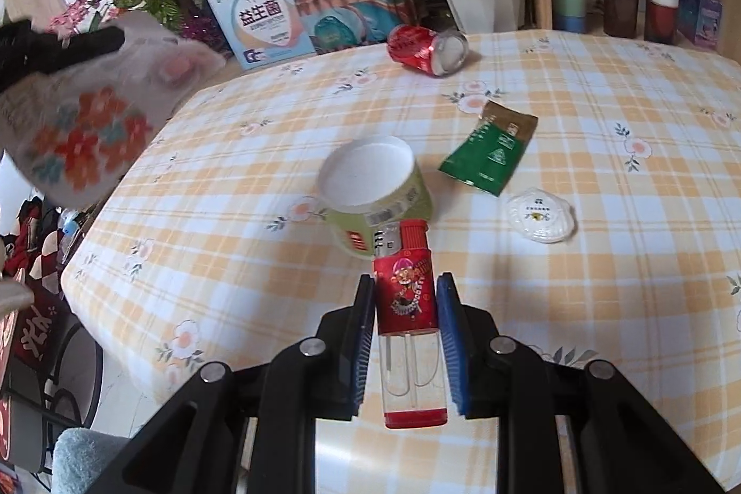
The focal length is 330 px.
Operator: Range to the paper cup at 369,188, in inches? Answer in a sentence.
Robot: The paper cup at 369,188 sits 8.5in from the camera.
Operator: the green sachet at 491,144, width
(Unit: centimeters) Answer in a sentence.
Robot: The real width of the green sachet at 491,144 is roughly 4.9cm.
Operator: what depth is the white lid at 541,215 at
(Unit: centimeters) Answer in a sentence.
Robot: Along the camera's viewing axis, the white lid at 541,215 is 21.5cm out.
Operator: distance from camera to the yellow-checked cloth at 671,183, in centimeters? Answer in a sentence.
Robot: The yellow-checked cloth at 671,183 lies at roughly 21.7cm from the camera.
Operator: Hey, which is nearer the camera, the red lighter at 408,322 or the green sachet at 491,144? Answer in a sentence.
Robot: From the camera's viewpoint, the closer of the red lighter at 408,322 and the green sachet at 491,144 is the red lighter.
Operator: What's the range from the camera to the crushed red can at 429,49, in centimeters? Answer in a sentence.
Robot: The estimated depth of the crushed red can at 429,49 from the camera is 35.6cm.
